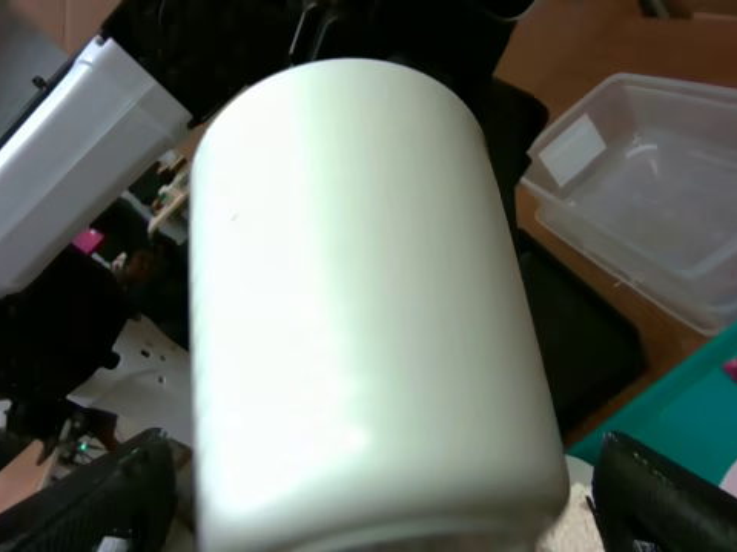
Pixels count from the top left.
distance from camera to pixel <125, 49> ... 22.8cm
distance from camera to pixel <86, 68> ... 23.3cm
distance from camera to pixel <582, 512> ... 40.6cm
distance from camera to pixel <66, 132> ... 25.2cm
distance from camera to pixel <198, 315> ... 9.6cm
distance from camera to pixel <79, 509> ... 6.8cm
